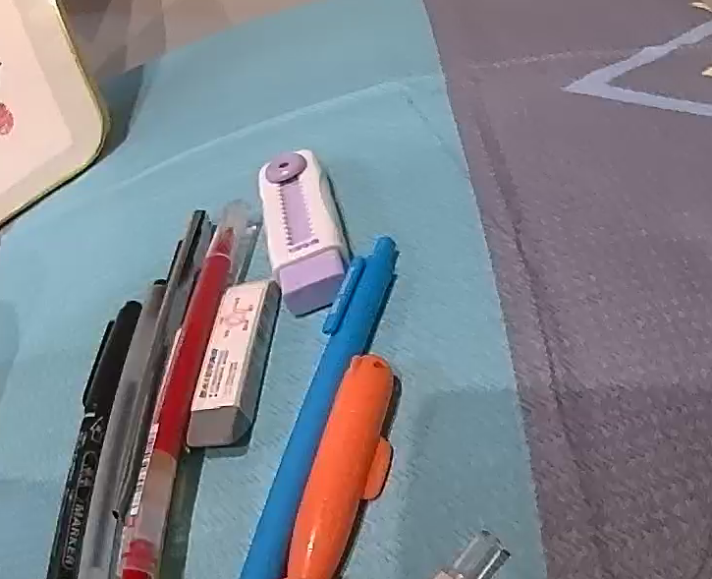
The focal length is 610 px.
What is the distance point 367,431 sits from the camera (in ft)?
0.469

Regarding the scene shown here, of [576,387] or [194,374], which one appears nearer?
[576,387]

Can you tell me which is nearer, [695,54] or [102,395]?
[102,395]

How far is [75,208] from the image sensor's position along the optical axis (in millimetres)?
300

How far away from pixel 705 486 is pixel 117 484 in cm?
16.0

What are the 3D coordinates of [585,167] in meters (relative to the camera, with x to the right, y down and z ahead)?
(0.078, -0.046, 0.201)

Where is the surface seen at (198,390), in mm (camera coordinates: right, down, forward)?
(-45, 27, 168)

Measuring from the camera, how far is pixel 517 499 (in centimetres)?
12.8

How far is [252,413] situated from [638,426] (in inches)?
4.05

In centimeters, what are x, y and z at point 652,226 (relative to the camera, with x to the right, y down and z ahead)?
(9.1, -2.4, 17.4)

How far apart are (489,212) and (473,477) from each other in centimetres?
9.5

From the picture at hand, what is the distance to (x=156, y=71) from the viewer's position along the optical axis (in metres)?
0.409

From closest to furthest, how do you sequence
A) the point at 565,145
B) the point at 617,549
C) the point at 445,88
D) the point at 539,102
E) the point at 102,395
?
1. the point at 617,549
2. the point at 102,395
3. the point at 565,145
4. the point at 539,102
5. the point at 445,88

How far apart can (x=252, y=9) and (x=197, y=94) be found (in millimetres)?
306

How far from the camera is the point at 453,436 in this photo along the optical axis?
0.144 meters

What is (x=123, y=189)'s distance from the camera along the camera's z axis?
29.2 centimetres

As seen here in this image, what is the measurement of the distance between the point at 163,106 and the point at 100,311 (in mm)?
173

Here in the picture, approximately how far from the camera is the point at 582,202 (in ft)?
0.619

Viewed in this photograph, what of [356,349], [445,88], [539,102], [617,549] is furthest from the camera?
[445,88]

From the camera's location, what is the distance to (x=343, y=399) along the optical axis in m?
0.149

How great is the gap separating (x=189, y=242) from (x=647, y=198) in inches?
6.34

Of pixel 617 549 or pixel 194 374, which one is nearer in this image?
pixel 617 549

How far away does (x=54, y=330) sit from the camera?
0.233 meters
